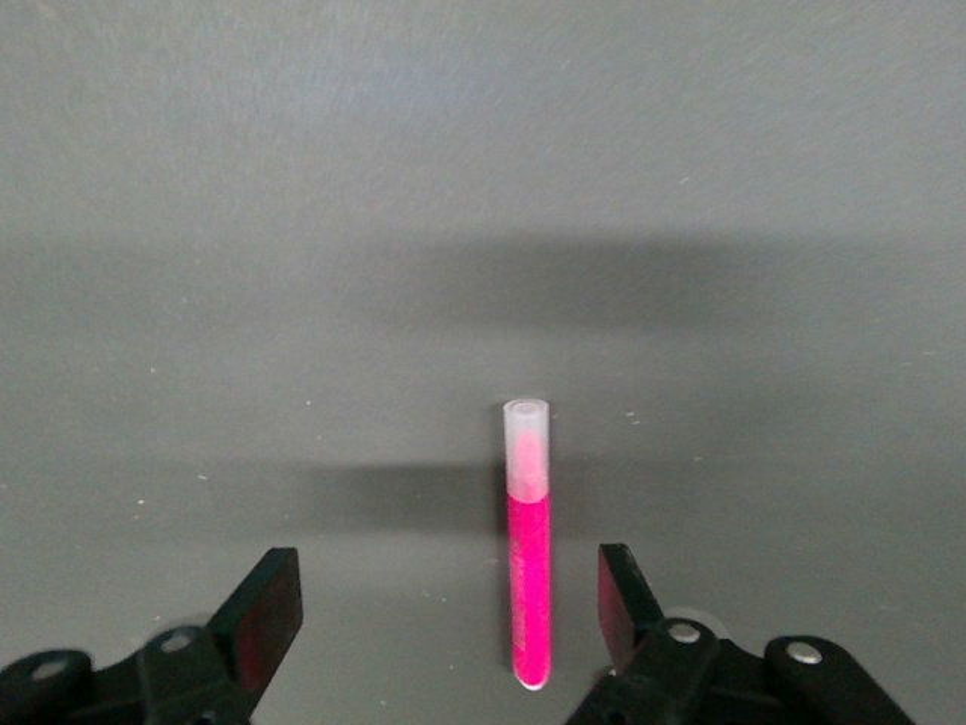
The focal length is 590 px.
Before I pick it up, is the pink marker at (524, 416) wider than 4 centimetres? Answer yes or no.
No.
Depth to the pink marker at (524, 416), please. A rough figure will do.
Approx. 21 centimetres.
